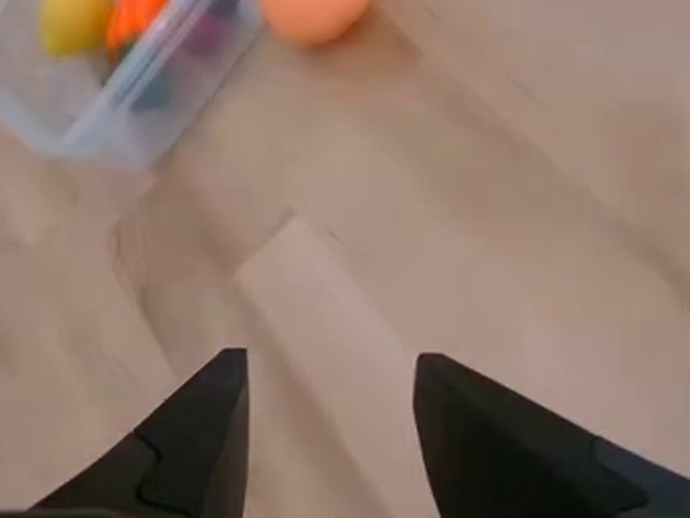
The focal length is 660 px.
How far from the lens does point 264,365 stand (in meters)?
0.293

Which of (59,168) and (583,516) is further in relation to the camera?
(59,168)

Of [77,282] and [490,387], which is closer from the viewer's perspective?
[490,387]

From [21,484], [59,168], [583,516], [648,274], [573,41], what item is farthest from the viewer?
[59,168]

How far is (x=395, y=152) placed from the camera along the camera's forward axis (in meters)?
0.303

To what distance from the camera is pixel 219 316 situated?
1.015ft

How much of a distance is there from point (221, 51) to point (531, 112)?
163 millimetres

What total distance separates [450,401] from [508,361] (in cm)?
17.3

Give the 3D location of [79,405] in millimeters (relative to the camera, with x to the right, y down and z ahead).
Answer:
(-137, 76, 323)

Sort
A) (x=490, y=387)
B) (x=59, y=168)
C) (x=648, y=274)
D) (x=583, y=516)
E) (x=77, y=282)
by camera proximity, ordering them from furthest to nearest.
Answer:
(x=59, y=168)
(x=77, y=282)
(x=648, y=274)
(x=490, y=387)
(x=583, y=516)

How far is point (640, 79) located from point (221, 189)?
0.628 feet

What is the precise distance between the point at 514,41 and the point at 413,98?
4.9cm

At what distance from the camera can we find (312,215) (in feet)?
1.014

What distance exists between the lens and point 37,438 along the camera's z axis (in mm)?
326

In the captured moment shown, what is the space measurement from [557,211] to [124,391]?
0.215 meters

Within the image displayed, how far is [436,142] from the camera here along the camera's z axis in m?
0.298

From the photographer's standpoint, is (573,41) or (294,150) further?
(294,150)

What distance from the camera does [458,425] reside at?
90 millimetres

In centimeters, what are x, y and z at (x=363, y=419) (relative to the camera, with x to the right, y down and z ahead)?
(0.7, 6.6, 27.0)

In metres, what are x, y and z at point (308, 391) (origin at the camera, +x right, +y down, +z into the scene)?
(-0.016, 0.057, 0.282)

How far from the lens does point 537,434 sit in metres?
0.079

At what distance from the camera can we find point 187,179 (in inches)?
13.56

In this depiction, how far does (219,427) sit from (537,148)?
234 mm
